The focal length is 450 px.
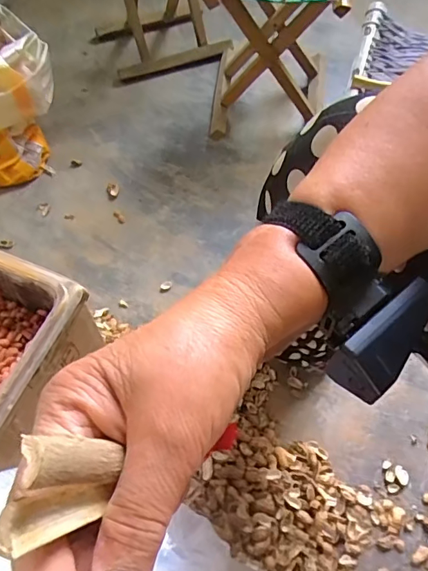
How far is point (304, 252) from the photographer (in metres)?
0.218

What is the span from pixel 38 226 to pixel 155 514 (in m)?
0.836

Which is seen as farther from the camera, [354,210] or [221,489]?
[221,489]

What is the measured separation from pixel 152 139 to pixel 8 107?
1.002 feet

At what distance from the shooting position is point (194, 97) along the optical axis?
3.529ft

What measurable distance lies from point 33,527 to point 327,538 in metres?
0.584

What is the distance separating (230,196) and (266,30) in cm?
42.9

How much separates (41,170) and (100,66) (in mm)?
396

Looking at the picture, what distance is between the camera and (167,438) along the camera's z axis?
16.5 centimetres

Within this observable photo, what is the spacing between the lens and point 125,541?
15.8cm

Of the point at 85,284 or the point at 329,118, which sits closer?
the point at 329,118

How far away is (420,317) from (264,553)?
18.21 inches

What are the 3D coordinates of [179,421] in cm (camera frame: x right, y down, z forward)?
(-1.2, 4.8, 16.8)

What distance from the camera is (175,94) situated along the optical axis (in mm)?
1079

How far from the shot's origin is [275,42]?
101.7 cm

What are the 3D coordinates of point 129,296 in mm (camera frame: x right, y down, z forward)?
(-149, 17, 813)

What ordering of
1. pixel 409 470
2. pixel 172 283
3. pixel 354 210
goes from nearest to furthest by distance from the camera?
pixel 354 210
pixel 409 470
pixel 172 283

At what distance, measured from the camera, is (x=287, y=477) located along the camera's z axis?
634mm

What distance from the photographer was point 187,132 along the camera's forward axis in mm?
1029

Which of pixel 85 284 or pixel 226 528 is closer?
pixel 226 528

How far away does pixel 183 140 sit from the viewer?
1017 mm

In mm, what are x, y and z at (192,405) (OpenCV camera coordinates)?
(-8, 43, 171)

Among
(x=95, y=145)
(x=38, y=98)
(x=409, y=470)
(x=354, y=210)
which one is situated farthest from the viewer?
(x=95, y=145)
